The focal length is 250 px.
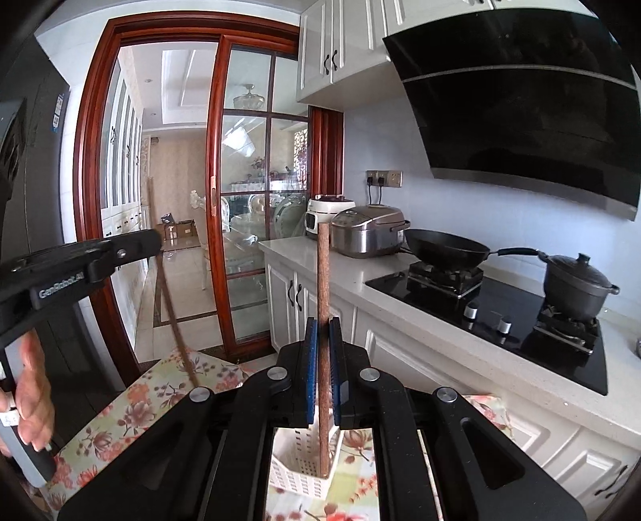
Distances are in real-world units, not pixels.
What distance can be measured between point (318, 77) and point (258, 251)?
1109 mm

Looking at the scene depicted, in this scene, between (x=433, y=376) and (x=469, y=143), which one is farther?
(x=469, y=143)

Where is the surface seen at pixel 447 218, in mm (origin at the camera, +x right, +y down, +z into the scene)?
(570, -211, 1014)

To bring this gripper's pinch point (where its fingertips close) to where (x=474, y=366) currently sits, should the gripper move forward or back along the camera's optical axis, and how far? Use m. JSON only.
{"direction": "forward", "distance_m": 0.291}

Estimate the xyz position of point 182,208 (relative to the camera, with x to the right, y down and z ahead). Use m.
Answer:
(-3.254, -1.322, 5.024)

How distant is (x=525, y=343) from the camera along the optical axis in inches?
16.47

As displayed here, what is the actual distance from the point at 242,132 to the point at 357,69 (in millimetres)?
777

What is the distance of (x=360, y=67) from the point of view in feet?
2.59

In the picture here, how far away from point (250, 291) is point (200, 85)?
3.31 metres

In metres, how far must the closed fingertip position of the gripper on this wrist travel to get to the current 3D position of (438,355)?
0.51

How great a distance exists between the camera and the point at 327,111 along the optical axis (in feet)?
4.72

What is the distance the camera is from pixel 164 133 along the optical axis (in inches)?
149.51

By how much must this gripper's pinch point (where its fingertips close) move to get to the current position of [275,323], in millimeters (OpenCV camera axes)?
(-278, 310, 1290)

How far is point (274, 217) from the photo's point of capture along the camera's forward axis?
156.2 cm

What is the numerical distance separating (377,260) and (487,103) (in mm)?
771

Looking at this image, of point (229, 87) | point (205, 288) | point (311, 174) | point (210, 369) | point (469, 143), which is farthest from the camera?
point (205, 288)

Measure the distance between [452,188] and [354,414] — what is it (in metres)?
1.14

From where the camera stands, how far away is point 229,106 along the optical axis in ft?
3.83

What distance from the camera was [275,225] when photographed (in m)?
1.59

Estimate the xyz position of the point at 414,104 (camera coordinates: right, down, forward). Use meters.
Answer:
(0.351, -0.613, 0.758)

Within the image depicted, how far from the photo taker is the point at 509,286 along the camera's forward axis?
73.9cm

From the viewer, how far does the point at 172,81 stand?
2189 millimetres

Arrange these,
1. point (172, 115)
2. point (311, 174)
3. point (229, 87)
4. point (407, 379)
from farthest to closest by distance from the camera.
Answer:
point (172, 115), point (311, 174), point (229, 87), point (407, 379)

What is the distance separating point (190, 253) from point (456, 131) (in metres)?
4.40

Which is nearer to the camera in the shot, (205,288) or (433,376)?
(433,376)

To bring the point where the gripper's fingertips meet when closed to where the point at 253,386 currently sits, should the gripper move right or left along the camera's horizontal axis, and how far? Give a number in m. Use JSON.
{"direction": "left", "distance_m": 0.023}

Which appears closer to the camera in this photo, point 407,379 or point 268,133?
point 407,379
